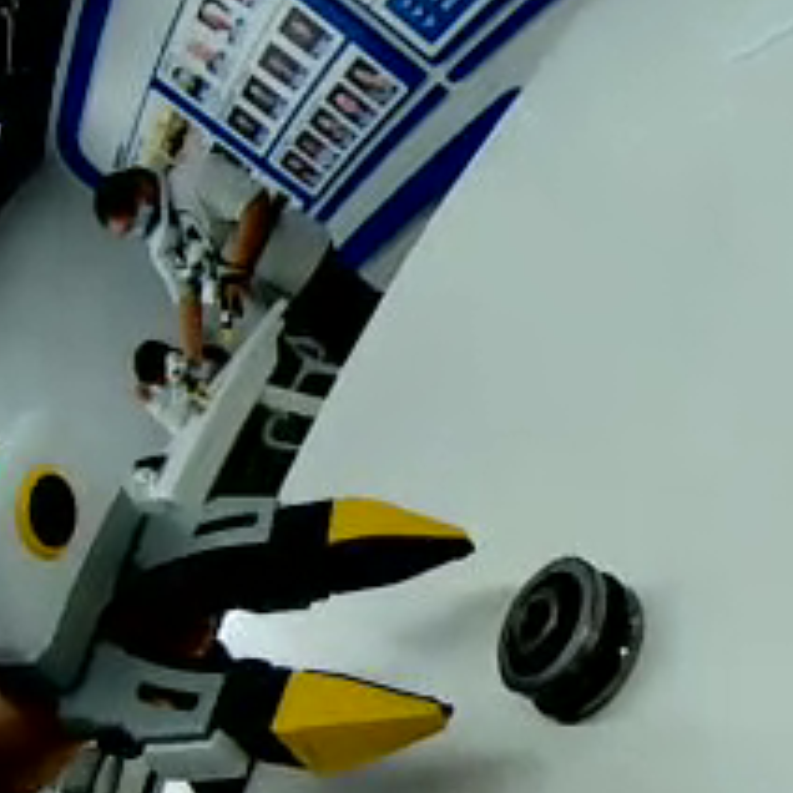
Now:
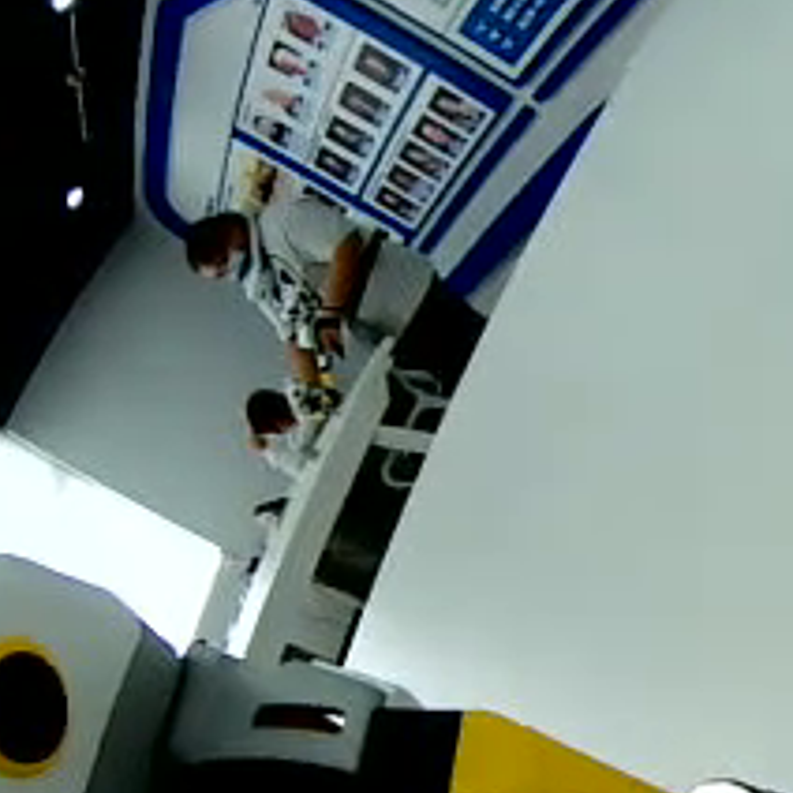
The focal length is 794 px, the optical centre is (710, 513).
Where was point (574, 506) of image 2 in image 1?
[463, 424]
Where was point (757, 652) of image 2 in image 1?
[594, 503]
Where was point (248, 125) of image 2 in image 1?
[168, 76]
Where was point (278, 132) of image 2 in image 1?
[196, 87]
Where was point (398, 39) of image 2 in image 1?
[326, 6]
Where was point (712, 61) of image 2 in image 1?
[617, 70]
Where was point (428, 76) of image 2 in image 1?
[348, 46]
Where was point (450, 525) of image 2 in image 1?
[349, 451]
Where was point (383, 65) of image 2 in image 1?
[307, 30]
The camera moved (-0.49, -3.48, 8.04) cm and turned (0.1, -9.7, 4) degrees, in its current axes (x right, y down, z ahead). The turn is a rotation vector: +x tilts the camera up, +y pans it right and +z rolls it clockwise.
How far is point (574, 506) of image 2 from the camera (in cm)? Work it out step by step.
Same point in image 1: (463, 424)
Lens distortion: too large to triangulate
Depth by eye ≈ 31.9 cm
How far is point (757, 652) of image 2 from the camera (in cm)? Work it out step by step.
Same point in image 1: (594, 503)
Lens distortion: small
Corrected for the turn = (594, 503) rotated by (-0.1, 9.7, -4) degrees = (729, 508)
Shift in y = 508 − 652 = -144 px
Pixels from centre = 508 − 513 = -5 px
Depth = (focal length × move down − pixels from centre × move ahead) / shift = (794 × (-3.48) − (-5) × 8.04) / (-144) = (-2763.12 − (-40.2)) / (-144) = -2722.92 / (-144) = 18.9 cm
